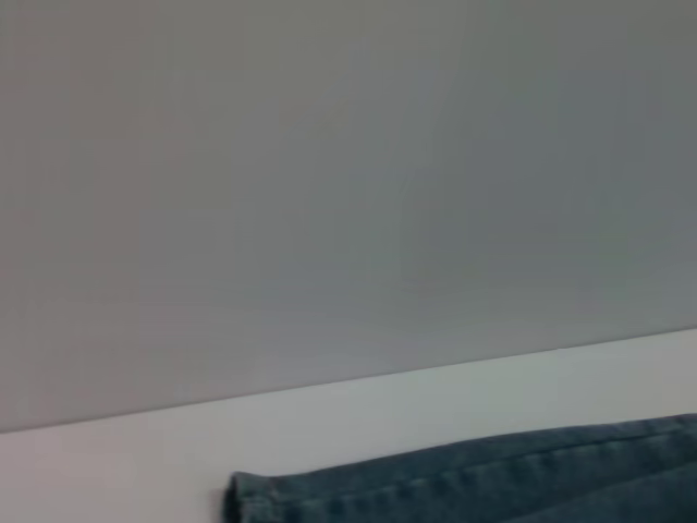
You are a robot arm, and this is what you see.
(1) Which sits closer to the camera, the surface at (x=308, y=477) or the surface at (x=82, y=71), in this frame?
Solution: The surface at (x=82, y=71)
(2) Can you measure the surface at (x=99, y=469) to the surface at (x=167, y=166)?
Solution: 16.1 cm
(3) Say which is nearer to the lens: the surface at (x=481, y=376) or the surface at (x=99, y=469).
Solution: The surface at (x=99, y=469)
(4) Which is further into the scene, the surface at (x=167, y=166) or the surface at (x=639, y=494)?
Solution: The surface at (x=639, y=494)
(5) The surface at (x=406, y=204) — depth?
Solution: 34.2 cm
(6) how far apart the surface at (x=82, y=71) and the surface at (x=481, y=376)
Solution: 29.9 cm
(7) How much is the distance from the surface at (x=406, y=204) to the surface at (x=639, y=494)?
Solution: 21.0 cm
